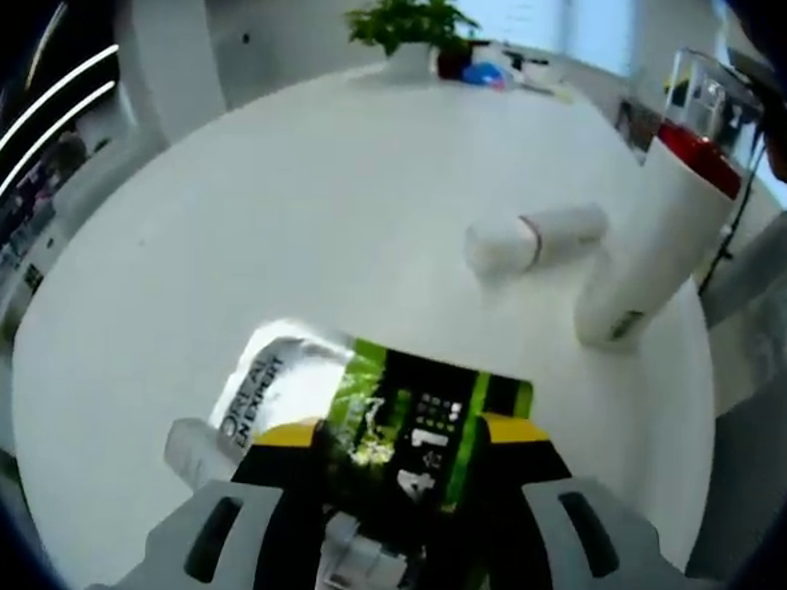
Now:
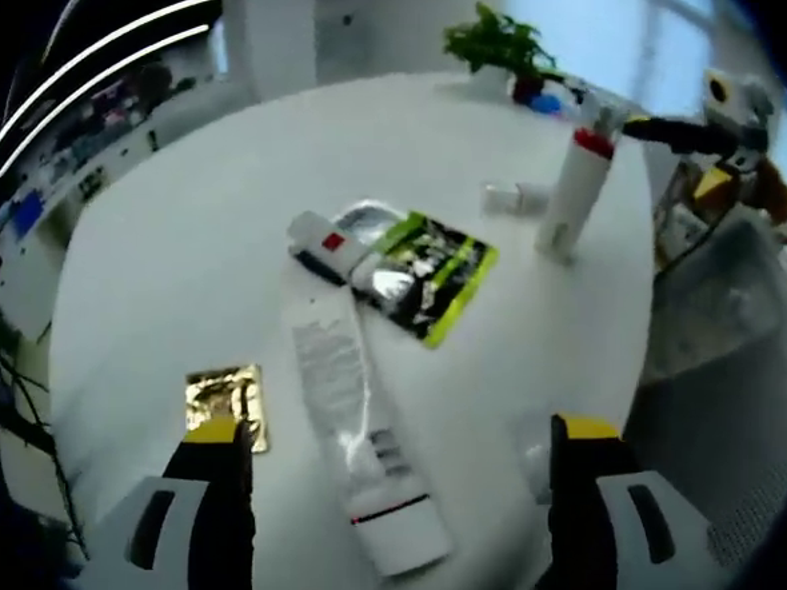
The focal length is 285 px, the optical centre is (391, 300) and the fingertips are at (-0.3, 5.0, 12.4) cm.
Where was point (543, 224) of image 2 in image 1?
[588, 297]
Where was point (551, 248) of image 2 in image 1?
[610, 341]
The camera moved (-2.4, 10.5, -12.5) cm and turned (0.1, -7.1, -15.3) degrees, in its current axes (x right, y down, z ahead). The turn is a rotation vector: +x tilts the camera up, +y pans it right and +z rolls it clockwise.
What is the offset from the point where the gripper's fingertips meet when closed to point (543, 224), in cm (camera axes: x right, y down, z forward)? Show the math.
Match in image 1: (588, 297)
Lens distortion: too large to triangulate
Depth ≈ 23.3 cm
Right of the camera ≈ 14.3 cm
Down from the camera ≈ -7.0 cm
Offset = (right, down, depth) - fingertips = (14.3, -7.0, 23.3) - (-0.3, 5.0, 12.4) = (14.6, -12.0, 10.9) cm
Between the fingers? no
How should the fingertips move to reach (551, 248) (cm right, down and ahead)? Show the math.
Match in image 1: (610, 341)
Lens distortion: too large to triangulate
Depth ≈ 23.4 cm
Right of the camera ≈ 15.0 cm
Down from the camera ≈ -4.8 cm
Offset = (right, down, depth) - fingertips = (15.0, -4.8, 23.4) - (-0.3, 5.0, 12.4) = (15.3, -9.8, 11.0) cm
Between the fingers? no
